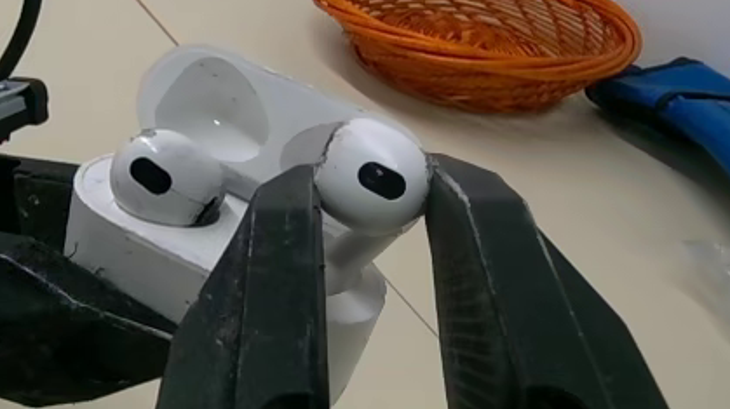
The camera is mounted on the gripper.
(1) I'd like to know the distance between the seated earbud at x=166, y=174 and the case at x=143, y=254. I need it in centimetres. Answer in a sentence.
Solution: As the crow flies, the seated earbud at x=166, y=174 to the case at x=143, y=254 is 1.4 centimetres.
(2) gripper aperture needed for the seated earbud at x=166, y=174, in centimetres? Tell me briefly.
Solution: The seated earbud at x=166, y=174 is roughly 1.9 centimetres across.
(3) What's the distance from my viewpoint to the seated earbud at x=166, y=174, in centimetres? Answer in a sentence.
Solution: The distance from the camera to the seated earbud at x=166, y=174 comes out to 11.5 centimetres.
